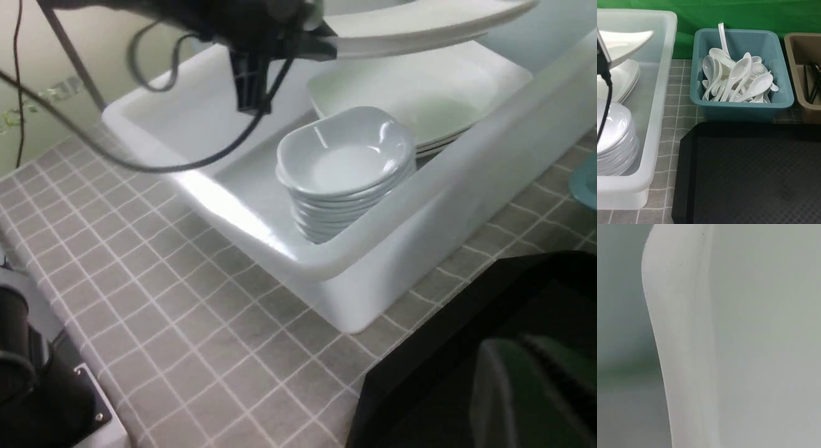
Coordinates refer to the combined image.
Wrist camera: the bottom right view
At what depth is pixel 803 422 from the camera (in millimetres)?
202

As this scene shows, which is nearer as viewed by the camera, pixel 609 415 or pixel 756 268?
pixel 756 268

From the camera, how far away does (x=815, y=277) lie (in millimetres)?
189

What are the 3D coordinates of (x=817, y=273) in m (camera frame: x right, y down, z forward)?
(0.042, -0.024, 0.188)

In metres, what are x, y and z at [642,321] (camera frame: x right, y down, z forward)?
(-0.063, -0.014, 0.495)

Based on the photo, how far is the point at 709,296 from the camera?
24.9 centimetres

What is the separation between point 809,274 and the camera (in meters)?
0.19

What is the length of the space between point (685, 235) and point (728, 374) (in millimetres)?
73

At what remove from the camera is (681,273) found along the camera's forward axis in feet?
0.86

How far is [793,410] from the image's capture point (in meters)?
0.21

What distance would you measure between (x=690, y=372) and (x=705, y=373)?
1.3 cm

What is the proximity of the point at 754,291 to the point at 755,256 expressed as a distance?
1.6cm

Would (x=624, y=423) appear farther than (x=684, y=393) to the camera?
Yes

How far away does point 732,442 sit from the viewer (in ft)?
0.81

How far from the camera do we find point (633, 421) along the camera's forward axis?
47.6 cm

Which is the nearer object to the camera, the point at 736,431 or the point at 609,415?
the point at 736,431

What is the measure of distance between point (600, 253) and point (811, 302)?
277mm
